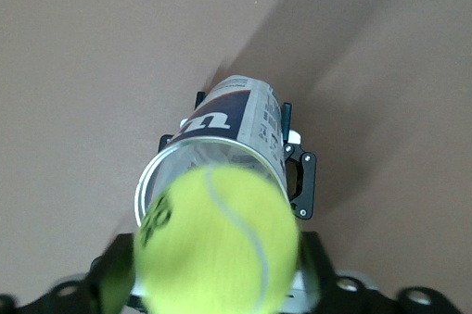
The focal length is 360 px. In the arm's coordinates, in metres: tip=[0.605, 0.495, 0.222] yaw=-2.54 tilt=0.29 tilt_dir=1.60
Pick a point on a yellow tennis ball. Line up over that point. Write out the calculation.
Yellow tennis ball: at (218, 246)
Where the gripper would land: (217, 244)
Gap right in the picture ≈ 0.007 m
Gap up in the picture ≈ 0.024 m
Picture right, in the arm's axes = (cos(yaw), sin(yaw)) = (cos(-2.54), sin(-2.54)) = (-0.824, -0.566)
Picture up, in the arm's axes = (-sin(yaw), cos(yaw)) = (0.566, -0.824)
Move = gap right · picture right + gap up · picture up = 0.007 · (-0.824, -0.566) + 0.024 · (0.566, -0.824) = (0.008, -0.024) m
Target = tip + move = (0.605, 0.495) + (0.008, -0.024) = (0.613, 0.471) m
Length of the move = √(0.008² + (-0.024)²) = 0.025 m
Lined up to begin with (within 0.02 m)? 0.025 ≥ 0.02, so no
